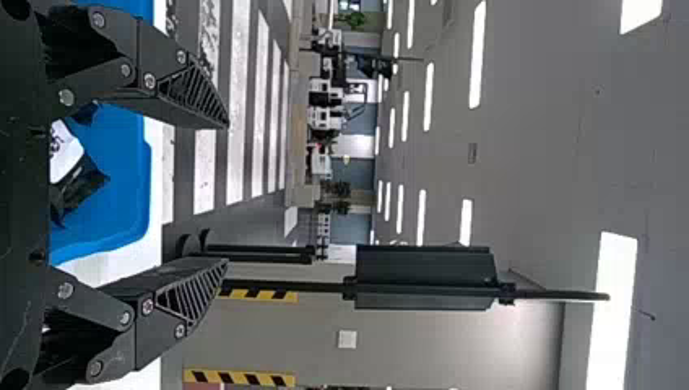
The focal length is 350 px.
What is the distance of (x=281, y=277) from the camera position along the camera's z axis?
2514 mm

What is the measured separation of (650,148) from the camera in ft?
5.926

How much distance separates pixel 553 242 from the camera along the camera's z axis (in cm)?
258.9

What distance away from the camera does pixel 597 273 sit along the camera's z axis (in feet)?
6.999

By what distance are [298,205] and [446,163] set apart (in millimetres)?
2710

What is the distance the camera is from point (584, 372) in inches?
84.49

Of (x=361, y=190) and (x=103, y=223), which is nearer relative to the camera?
(x=103, y=223)

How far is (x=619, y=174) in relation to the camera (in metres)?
1.996

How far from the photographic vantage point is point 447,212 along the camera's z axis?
4955 millimetres

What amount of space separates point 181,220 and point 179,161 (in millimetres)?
378

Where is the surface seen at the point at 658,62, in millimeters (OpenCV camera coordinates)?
(1609, -672, 1792)

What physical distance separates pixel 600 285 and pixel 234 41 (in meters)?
3.396

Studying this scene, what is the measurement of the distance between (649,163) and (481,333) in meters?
1.400

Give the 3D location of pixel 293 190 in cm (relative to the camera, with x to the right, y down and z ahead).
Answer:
(-93.8, -4.2, 635.2)

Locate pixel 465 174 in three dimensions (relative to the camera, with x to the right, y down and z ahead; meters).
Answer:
(1.509, -0.234, 4.416)

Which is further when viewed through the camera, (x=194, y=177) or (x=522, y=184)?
(x=522, y=184)

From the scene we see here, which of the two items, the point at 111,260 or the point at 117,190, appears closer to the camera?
the point at 117,190

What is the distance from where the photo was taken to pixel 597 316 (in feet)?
6.764

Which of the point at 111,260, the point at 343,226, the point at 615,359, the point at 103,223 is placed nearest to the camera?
the point at 103,223

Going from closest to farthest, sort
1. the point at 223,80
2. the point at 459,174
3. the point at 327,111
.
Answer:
the point at 223,80 → the point at 459,174 → the point at 327,111

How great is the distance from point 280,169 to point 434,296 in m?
4.308

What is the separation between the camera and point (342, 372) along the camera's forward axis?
7.765 feet

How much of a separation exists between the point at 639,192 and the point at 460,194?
8.699 feet
